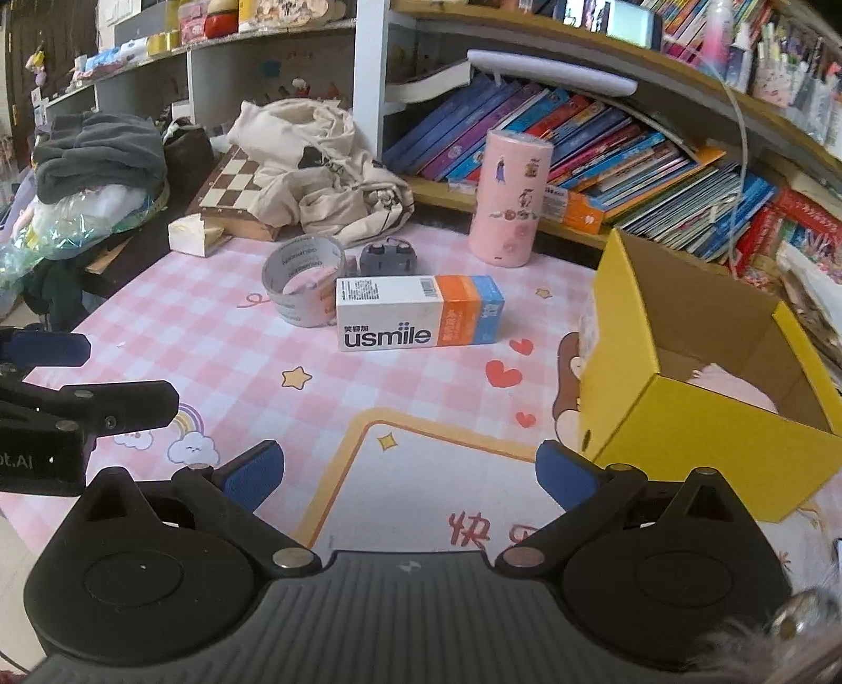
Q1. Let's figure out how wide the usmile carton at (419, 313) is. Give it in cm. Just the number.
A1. 6.5

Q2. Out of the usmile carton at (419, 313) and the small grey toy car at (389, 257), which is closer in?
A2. usmile carton

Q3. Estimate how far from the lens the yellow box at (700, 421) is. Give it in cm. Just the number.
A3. 18.6

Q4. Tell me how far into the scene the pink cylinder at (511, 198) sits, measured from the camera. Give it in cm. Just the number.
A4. 42.2

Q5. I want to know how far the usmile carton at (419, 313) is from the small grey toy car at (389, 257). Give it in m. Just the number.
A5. 0.113

